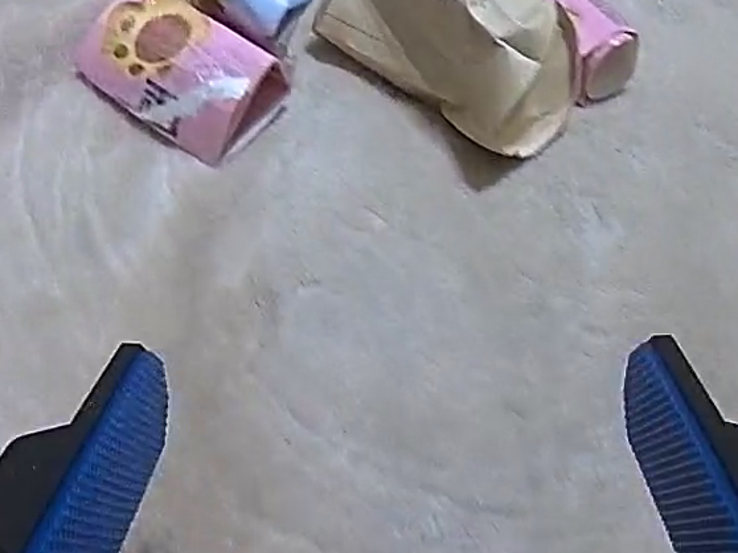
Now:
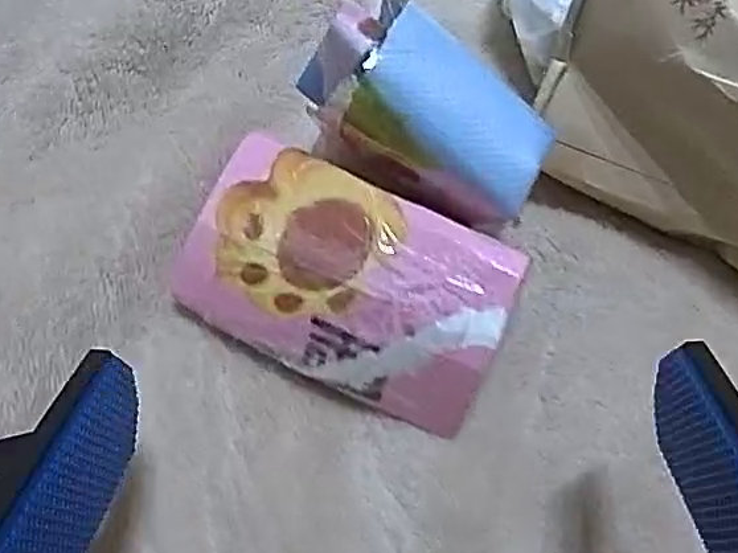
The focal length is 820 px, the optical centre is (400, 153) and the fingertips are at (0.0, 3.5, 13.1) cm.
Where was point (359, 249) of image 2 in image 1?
[180, 42]
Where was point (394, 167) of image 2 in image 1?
[211, 0]
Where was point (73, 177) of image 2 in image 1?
out of view
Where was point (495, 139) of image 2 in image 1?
out of view
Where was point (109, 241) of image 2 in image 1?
[45, 29]
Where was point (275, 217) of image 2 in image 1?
[139, 21]
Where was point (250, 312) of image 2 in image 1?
[114, 75]
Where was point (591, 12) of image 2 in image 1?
out of view
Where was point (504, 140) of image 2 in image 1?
out of view
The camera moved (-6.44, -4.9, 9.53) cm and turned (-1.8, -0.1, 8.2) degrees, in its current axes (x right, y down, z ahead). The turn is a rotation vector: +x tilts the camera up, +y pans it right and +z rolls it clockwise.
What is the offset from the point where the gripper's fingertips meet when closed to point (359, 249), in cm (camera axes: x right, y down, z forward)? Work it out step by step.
In image 1: (180, 42)
Lens distortion: small
With the camera's turn undone = (180, 42) rotated by (1.8, 0.1, -8.2) degrees = (165, 48)
Shift in y = 48 − 249 = -201 px
Pixels from centre = 48 − 153 = -105 px
Depth = (focal length × move down − pixels from centre × move ahead) / shift = (820 × (-4.9) − (-105) × 9.53) / (-201) = (-4018 − (-1000.65)) / (-201) = -3017.35 / (-201) = 15.0 cm
Right of the camera = (x − centre x) × depth / focal length = (359 − 400) × 15.0 / 820 = -0.8 cm
Down from the camera = (y − centre y) × depth / focal length = (249 − 153) × 15.0 / 820 = 1.8 cm
Offset = (right, down, depth) − fingertips = (-0.8, 1.8, 15.0) − (0.0, 3.5, 13.1) = (-0.8, -1.7, 1.9) cm
Between the fingers? no
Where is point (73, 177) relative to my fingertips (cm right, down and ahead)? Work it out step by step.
In image 1: out of view, so can't triangulate
Depth ≈ 16.2 cm
Right of the camera ≈ -6.9 cm
Down from the camera ≈ 0.5 cm
Offset = (right, down, depth) − fingertips = (-6.9, 0.5, 16.2) − (0.0, 3.5, 13.1) = (-6.9, -3.0, 3.1) cm
Between the fingers? no
